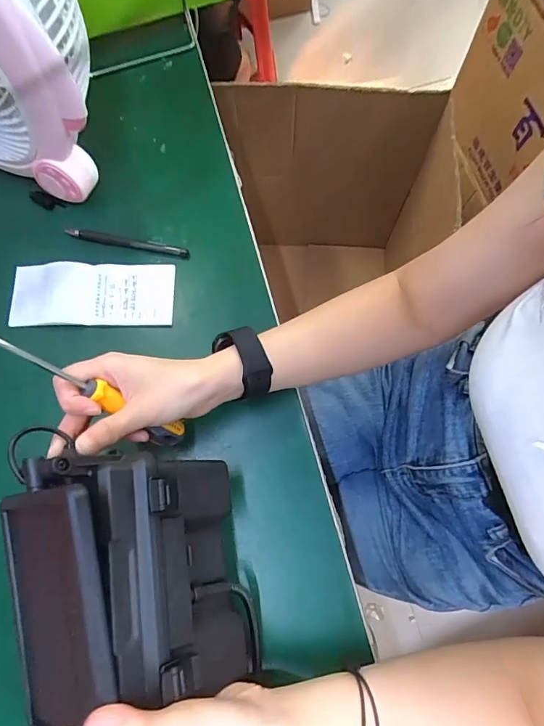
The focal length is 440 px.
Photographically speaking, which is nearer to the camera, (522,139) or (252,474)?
(252,474)

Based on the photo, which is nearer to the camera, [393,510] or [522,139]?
[393,510]

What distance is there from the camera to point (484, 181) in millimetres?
960

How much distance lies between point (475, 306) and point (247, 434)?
22.1cm

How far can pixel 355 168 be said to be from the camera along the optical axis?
3.489 feet

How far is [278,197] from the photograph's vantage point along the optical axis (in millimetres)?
1069

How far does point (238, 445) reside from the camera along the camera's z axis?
16.08 inches

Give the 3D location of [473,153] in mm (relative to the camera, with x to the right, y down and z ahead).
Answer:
(391, -400, 955)

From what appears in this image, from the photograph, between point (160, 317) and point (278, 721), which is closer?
point (278, 721)

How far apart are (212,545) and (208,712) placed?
10.8 centimetres

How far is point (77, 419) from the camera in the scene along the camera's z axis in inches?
12.46

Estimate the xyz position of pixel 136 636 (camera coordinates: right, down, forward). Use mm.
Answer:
(-83, 167, 244)

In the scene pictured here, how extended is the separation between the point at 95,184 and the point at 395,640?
40.47 inches

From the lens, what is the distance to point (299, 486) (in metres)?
0.41

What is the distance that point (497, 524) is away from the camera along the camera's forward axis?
0.42m

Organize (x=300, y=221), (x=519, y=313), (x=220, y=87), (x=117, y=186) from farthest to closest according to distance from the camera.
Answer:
1. (x=300, y=221)
2. (x=220, y=87)
3. (x=117, y=186)
4. (x=519, y=313)

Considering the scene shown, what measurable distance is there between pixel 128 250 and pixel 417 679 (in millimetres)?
460

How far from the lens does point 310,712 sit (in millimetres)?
267

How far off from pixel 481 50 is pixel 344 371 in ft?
2.53

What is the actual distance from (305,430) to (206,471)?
130 millimetres

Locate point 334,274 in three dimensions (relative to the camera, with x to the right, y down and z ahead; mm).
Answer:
(162, -226, 1254)

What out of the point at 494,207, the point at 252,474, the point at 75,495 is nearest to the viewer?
the point at 75,495
